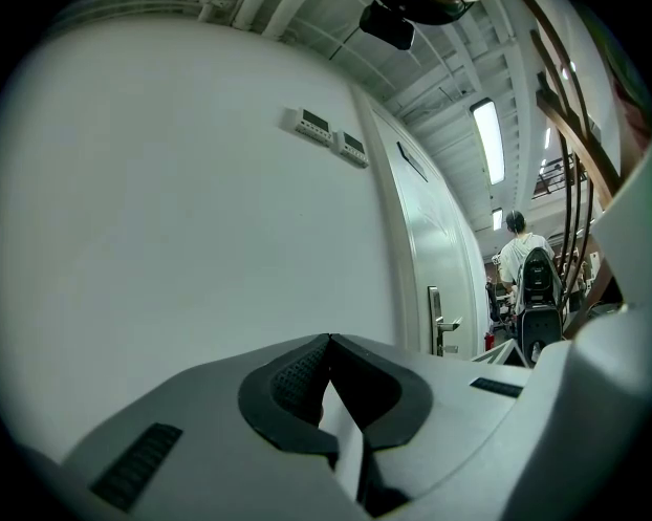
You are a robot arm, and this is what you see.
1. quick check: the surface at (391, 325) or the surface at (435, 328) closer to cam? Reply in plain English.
Pretty sure it's the surface at (391, 325).
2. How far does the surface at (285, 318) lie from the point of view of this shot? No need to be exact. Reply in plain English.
Close to 17 cm.
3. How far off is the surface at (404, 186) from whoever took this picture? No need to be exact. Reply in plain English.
It's 51 cm away.
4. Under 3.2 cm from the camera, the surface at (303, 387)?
nope
